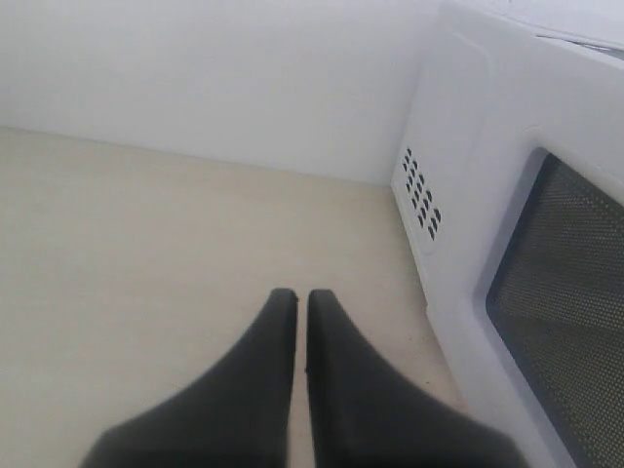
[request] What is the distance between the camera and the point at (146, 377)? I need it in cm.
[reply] 34.6 cm
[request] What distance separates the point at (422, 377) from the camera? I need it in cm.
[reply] 38.5 cm
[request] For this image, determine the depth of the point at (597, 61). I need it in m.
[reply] 0.248 m
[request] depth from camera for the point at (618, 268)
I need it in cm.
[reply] 23.6 cm
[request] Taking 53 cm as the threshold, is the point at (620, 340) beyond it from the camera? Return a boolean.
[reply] False
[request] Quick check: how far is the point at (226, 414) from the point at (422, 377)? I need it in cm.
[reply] 35.6 cm
